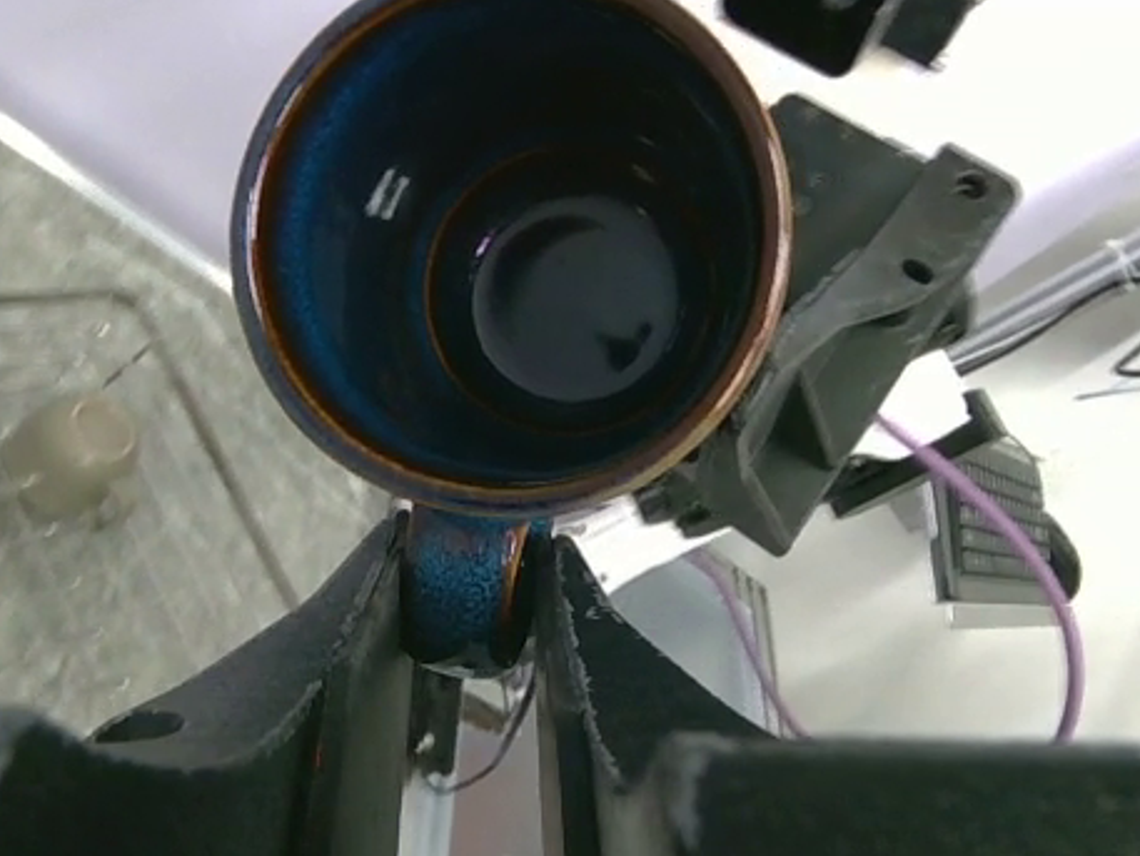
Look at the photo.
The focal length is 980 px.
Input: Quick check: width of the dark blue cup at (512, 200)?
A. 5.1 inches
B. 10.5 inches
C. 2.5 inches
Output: C.
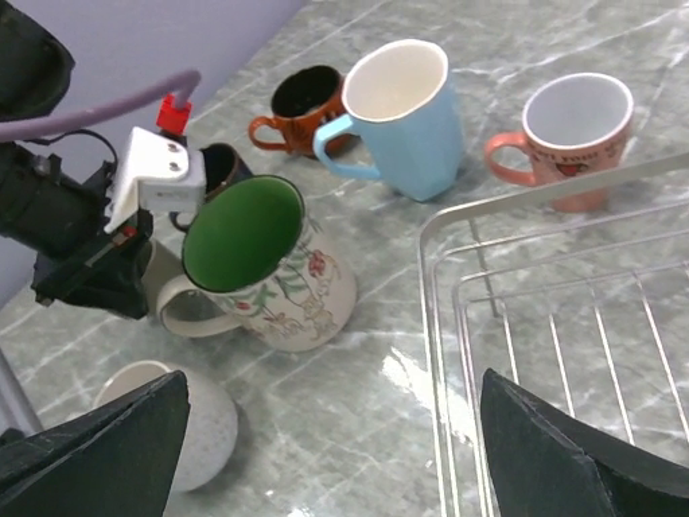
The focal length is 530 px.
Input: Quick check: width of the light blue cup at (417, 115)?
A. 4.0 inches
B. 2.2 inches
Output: A.
